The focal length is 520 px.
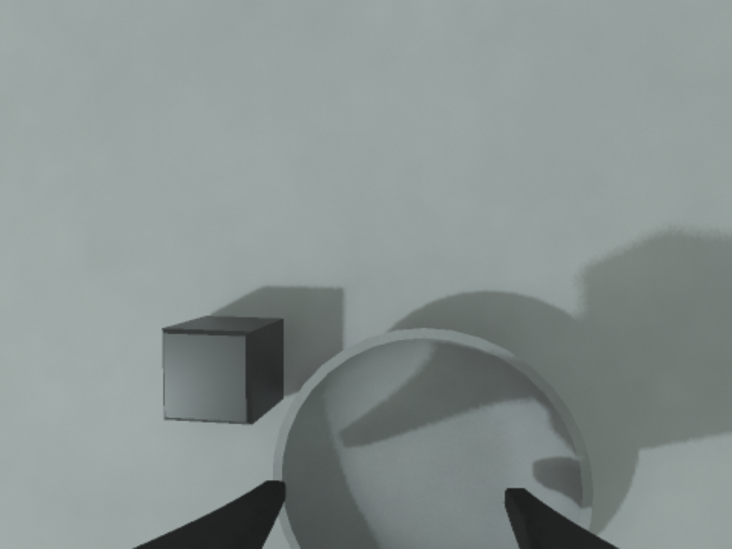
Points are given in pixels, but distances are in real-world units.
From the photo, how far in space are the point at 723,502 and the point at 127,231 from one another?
22.4 centimetres

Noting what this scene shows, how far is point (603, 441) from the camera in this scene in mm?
167

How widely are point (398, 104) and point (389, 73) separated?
11mm

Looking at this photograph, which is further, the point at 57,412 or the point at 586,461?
the point at 57,412

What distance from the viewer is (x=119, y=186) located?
0.197 meters

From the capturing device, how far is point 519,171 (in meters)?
0.167

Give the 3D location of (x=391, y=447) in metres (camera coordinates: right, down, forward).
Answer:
(0.009, 0.059, 0.178)

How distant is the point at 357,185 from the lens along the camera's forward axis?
0.586 ft

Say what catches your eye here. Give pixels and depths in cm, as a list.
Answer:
- bowl [424, 447]: 17.6 cm
- block [223, 369]: 16.2 cm

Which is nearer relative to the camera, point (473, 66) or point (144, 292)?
point (473, 66)

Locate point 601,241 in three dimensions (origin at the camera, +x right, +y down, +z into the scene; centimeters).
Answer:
(7.6, -1.1, 16.3)

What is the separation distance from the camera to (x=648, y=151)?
0.158 m

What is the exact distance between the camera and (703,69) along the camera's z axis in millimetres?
153

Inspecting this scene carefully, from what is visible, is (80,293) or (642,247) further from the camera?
(80,293)

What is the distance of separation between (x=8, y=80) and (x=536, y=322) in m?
0.208

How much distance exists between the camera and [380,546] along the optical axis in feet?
0.584

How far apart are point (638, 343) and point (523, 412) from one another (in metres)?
0.044

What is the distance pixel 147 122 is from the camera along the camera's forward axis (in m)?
0.193
